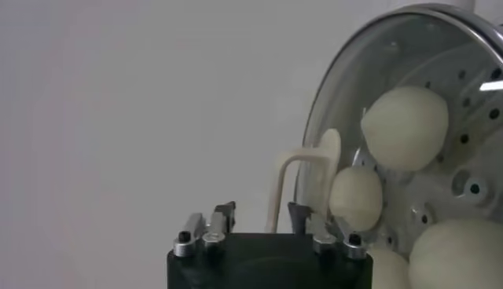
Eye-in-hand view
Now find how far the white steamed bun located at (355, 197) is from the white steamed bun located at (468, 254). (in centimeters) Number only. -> 12.0
